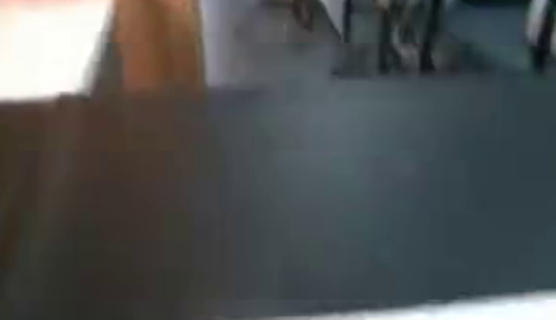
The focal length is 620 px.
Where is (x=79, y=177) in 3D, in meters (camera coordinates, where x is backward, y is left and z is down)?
(-0.491, 0.161, 0.015)

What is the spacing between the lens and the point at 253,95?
2.040 feet

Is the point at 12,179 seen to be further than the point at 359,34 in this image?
No

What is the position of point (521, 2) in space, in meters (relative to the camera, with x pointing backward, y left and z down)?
(-3.976, -1.492, -0.953)

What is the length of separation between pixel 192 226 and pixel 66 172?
0.138 metres

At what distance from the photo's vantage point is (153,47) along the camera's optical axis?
3.737ft

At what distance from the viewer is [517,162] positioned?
0.503 meters

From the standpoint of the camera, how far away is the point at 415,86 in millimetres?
636

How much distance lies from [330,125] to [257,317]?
253 mm

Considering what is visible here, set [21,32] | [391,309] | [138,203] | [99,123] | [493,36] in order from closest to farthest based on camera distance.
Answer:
[391,309], [138,203], [99,123], [21,32], [493,36]

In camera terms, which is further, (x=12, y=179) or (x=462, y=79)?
(x=462, y=79)

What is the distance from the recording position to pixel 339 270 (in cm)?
39.0

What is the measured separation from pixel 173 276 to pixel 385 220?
154mm

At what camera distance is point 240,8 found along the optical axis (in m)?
4.017

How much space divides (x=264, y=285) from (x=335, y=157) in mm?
168

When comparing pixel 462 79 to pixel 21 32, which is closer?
pixel 462 79

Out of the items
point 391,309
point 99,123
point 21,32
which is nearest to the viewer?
point 391,309

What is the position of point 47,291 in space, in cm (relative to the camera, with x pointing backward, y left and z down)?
(-37.2, 14.5, 8.2)

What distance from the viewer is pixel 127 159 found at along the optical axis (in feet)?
1.697

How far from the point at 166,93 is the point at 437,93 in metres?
0.270

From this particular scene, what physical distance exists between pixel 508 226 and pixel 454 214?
36mm

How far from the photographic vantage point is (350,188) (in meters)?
0.474

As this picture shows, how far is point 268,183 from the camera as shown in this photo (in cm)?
48.0
